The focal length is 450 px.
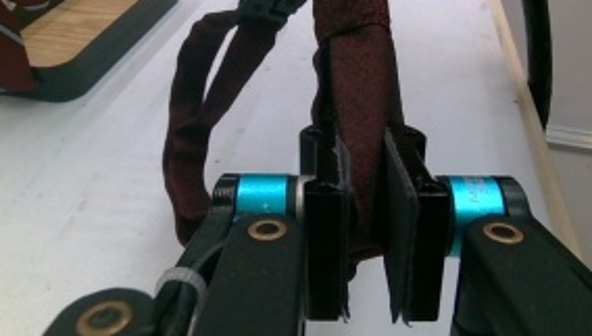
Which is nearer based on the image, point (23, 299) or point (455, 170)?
point (23, 299)

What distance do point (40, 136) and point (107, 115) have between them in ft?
0.14

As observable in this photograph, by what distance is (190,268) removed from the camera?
0.07 m

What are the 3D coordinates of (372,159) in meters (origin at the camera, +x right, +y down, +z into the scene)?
(0.016, -0.002, 0.094)

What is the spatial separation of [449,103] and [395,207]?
0.27 meters

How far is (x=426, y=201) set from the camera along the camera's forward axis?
2.90 inches

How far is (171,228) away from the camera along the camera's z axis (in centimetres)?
25.0

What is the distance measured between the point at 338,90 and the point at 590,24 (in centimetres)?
223.4

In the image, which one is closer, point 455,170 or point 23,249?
point 23,249

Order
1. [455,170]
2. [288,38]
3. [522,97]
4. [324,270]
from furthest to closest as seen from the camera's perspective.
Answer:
[288,38] → [522,97] → [455,170] → [324,270]

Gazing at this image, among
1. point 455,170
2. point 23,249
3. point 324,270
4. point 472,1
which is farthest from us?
point 472,1

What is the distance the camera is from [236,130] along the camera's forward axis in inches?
12.17

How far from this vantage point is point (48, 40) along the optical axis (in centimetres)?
37.7

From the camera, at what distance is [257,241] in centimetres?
7.0

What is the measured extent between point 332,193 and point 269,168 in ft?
0.67

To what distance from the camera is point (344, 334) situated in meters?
0.21

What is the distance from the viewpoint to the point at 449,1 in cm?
46.9

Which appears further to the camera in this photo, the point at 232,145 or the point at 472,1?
the point at 472,1

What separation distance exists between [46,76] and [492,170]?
1.006ft

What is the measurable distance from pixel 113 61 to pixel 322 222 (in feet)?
1.10

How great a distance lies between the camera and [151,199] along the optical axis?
0.27 meters

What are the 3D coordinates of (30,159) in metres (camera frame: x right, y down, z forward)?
(-0.166, -0.006, 0.289)

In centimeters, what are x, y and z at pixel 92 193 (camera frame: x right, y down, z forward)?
(-11.8, 1.4, 26.9)
